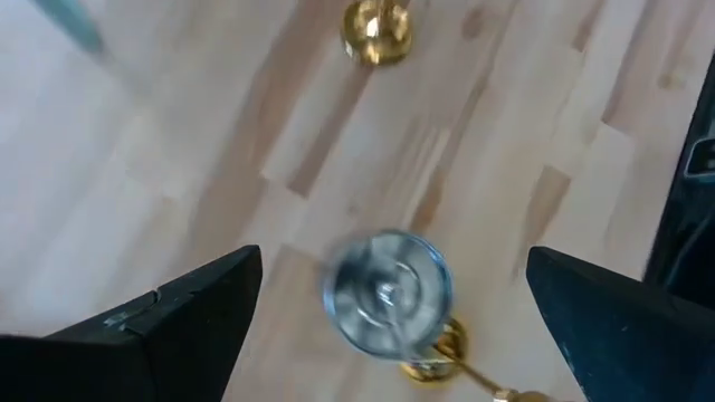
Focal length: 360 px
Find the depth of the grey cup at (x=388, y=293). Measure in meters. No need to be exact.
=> 0.22 m from the camera.
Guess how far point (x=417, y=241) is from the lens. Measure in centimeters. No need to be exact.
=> 23 cm or so.
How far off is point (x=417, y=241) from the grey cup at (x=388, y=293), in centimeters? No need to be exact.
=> Just about 4 cm.
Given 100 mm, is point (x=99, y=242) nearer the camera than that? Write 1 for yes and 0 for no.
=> 0
